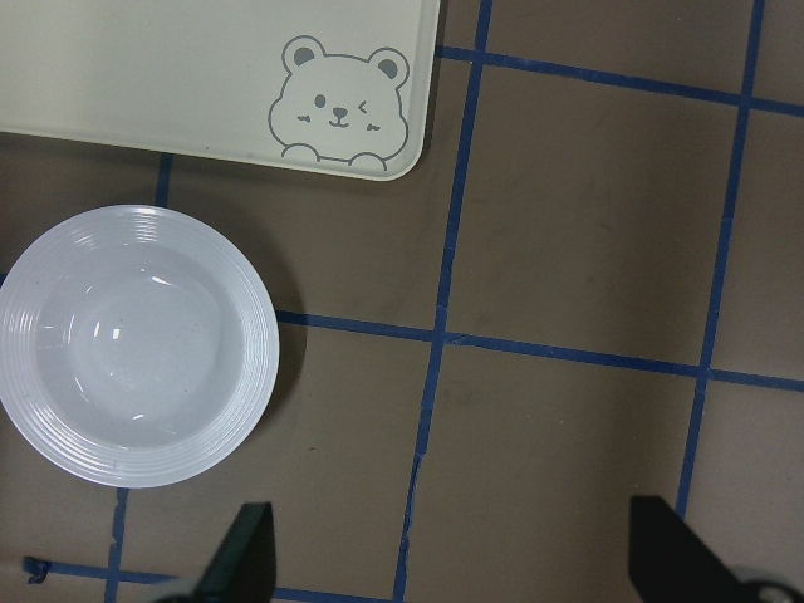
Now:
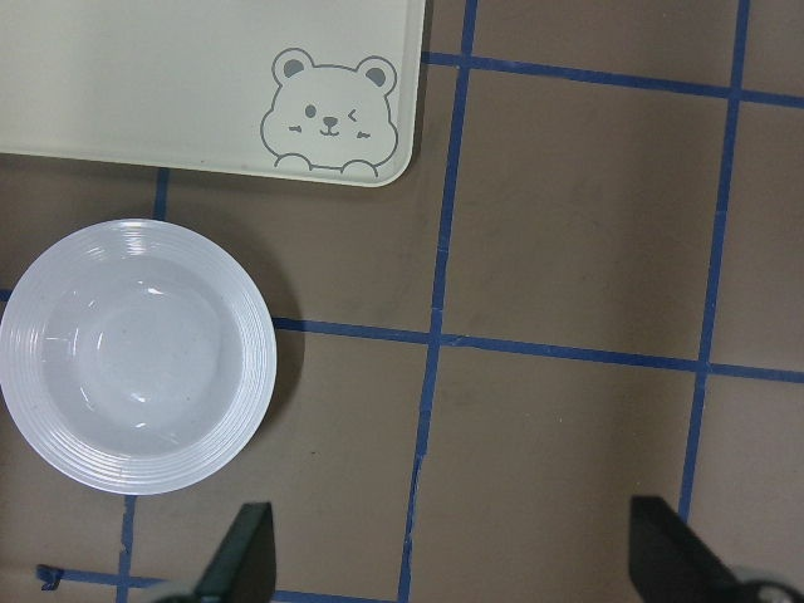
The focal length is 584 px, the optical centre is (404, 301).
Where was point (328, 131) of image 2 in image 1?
[338, 122]
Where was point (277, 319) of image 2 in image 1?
[280, 312]
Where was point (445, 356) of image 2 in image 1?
[448, 354]
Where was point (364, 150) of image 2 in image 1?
[374, 142]
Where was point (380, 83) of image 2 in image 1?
[391, 75]
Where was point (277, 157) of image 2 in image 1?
[284, 147]
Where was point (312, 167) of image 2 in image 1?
[319, 158]
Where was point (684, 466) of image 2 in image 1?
[681, 470]
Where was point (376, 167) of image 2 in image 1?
[385, 161]
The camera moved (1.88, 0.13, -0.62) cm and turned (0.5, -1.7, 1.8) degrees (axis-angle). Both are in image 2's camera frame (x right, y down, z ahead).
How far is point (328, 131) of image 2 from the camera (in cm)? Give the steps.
Same point in image 1: (338, 122)
Lens distortion: small
With the camera's turn undone = (338, 122) rotated by (-0.5, 1.7, -1.8) degrees = (350, 130)
Disparity in x = 350 − 328 = 22 px
Pixels from centre = 350 − 404 = -54 px
Depth = (focal length × move right − pixels from centre × move ahead) ÷ disparity = (584 × 1.88 − (-54) × (-0.62)) ÷ 22 = (1097.92 − 33.48) ÷ 22 = 1064.44 ÷ 22 = 48.4 cm
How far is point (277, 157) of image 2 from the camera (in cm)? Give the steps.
Same point in image 1: (284, 147)
Lens distortion: small
With the camera's turn undone = (284, 147) rotated by (-0.5, 1.7, -1.8) degrees = (298, 157)
Disparity in x = 298 − 277 = 21 px
Pixels from centre = 298 − 404 = -106 px
Depth = (focal length × move right − pixels from centre × move ahead) ÷ disparity = (584 × 1.88 − (-106) × (-0.62)) ÷ 21 = (1097.92 − 65.72) ÷ 21 = 1032.2 ÷ 21 = 49.2 cm
